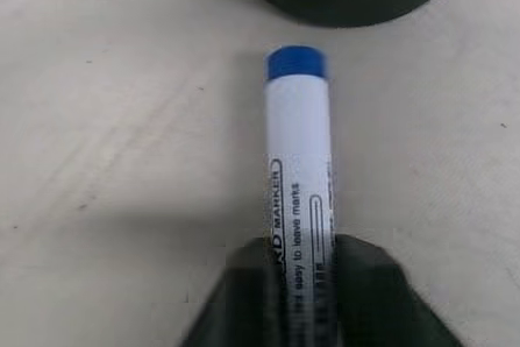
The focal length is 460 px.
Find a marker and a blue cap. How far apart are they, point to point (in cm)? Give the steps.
Marker: pixel (298, 105), depth ≈ 9.7 cm
Blue cap: pixel (290, 61), depth ≈ 9.9 cm
Gap across the image ≈ 1.0 cm
Depth gap = 9.9 - 9.7 = 0.2 cm
Total distance = sqrt(gap across the image^2 + depth gap^2) = sqrt(1.0^2 + 0.2^2) = 1.0 cm
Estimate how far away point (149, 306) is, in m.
0.11
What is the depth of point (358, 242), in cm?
9.0
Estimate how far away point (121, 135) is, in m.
0.12
